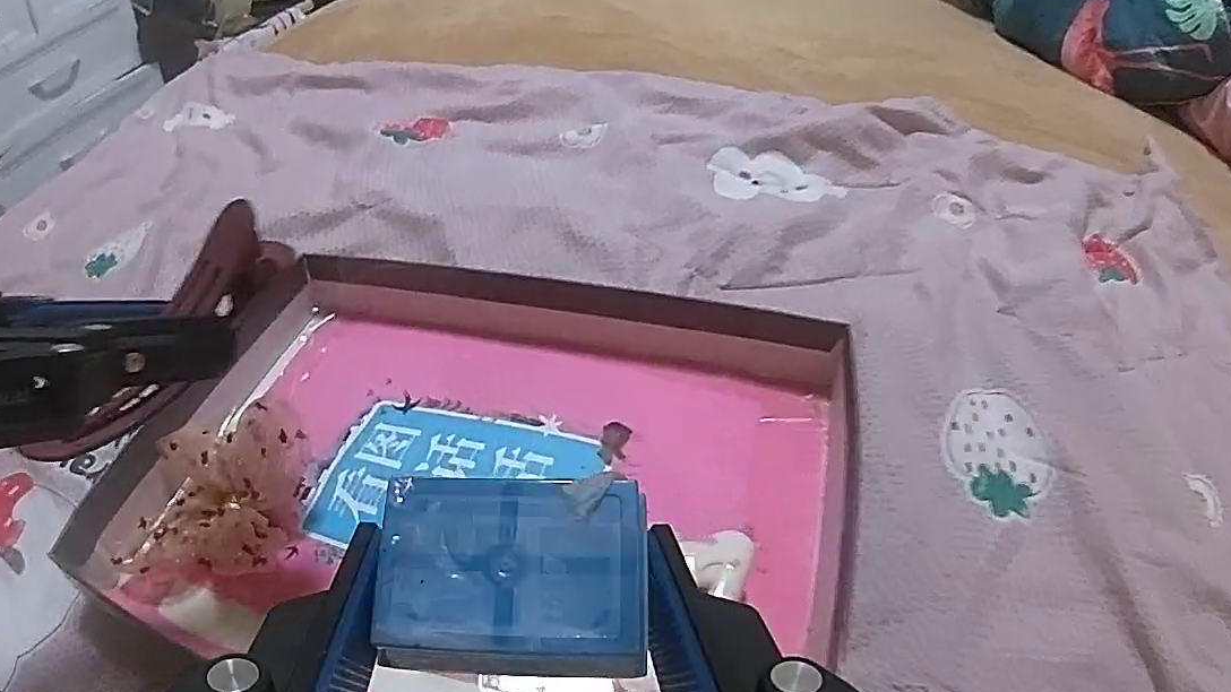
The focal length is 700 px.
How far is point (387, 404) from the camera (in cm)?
34.5
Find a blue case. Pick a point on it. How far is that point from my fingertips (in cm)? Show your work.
Where the fingertips would meet: pixel (518, 563), depth: about 12.9 cm
Blue case: pixel (509, 574), depth: about 10.3 cm
Ahead = object depth - fingertip depth = 10.3 - 12.9 = -2.6 cm
Right of the fingertips: about -0.2 cm
Down from the fingertips: about -0.6 cm
Distance = sqrt(ahead^2 + right^2 + down^2) = sqrt((-2.6)^2 + (-0.2)^2 + (-0.6)^2) = 2.7 cm
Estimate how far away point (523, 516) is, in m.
0.108
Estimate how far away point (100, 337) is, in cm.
14.6
